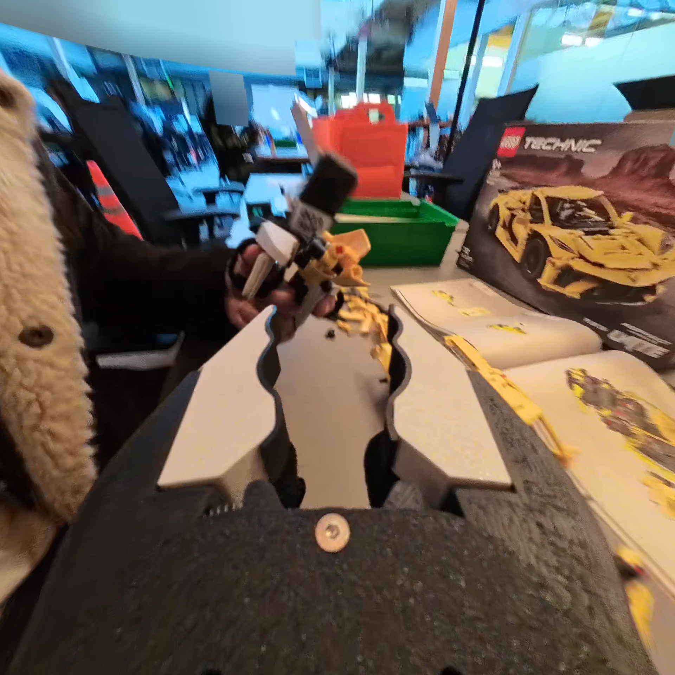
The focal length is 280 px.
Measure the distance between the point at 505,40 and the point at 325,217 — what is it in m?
7.080

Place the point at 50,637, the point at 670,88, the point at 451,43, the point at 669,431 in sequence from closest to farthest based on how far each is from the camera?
1. the point at 50,637
2. the point at 669,431
3. the point at 670,88
4. the point at 451,43

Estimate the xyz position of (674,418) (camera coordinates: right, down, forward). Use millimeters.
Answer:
(353, 85, 297)

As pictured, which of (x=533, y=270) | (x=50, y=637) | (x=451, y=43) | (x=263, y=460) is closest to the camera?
(x=50, y=637)

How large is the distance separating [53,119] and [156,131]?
982 mm

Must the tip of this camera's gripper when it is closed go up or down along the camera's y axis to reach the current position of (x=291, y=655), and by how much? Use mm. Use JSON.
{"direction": "down", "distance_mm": 57}

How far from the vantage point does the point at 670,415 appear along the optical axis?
0.979ft

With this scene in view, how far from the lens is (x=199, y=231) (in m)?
0.959

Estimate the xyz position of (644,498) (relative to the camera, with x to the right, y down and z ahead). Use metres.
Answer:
(0.258, 0.135, 0.237)

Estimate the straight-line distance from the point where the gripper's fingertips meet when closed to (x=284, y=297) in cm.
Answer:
10.9

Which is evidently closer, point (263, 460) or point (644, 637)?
point (263, 460)

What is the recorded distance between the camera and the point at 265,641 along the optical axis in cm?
3.9

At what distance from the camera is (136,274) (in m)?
0.352

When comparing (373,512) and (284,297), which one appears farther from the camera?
(284,297)

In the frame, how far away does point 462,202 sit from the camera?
3.899 feet

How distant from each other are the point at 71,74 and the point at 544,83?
6.957 metres

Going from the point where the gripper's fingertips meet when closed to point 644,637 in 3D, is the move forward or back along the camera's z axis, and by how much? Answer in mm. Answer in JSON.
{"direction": "forward", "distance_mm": 19}

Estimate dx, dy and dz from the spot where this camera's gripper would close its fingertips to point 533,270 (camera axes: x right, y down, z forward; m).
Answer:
(0.339, -0.100, 0.337)

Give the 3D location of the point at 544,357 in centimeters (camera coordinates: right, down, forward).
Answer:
(26.3, 2.5, 36.1)

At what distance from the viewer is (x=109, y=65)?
4.406 meters

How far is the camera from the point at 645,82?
1233 mm

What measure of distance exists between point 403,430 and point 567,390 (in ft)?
1.074

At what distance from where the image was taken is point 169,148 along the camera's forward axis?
3.803 metres

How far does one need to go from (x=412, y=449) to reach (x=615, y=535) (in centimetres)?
27.2

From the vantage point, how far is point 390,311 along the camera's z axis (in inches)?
4.96

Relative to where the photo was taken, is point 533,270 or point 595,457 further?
point 533,270

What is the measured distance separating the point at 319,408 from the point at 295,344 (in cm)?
12.1
